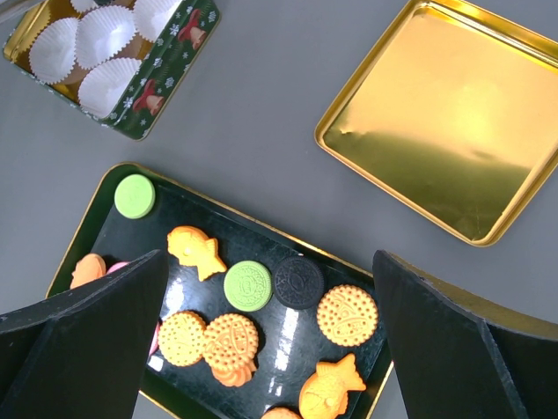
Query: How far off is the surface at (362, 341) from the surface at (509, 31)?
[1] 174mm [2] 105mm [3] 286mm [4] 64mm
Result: [3]
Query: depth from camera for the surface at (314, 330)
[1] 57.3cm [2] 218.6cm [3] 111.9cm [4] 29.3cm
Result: [4]
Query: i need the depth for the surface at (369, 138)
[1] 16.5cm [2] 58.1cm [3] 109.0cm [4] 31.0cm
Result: [4]
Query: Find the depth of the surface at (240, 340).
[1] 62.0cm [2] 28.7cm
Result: [2]
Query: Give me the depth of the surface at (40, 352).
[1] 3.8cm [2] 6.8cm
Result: [2]
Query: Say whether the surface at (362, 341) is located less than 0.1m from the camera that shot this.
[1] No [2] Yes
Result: [1]
